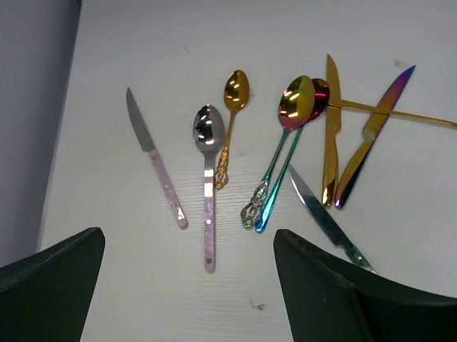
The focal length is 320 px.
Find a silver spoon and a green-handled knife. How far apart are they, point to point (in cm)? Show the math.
Silver spoon: pixel (208, 161), depth ≈ 40.6 cm
Green-handled knife: pixel (324, 222), depth ≈ 35.6 cm
Gap in the image plane ≈ 15.0 cm
Depth gap = 40.6 - 35.6 = 5.0 cm
Total distance = √(gap in the image plane² + depth gap²) = √(15.0² + 5.0²) = 15.8 cm
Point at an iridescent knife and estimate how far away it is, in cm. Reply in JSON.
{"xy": [373, 129], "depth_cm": 37.8}
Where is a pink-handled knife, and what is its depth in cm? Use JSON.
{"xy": [157, 161], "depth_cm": 42.1}
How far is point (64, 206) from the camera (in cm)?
43.3
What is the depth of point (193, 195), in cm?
40.0
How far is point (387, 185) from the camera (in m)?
0.36
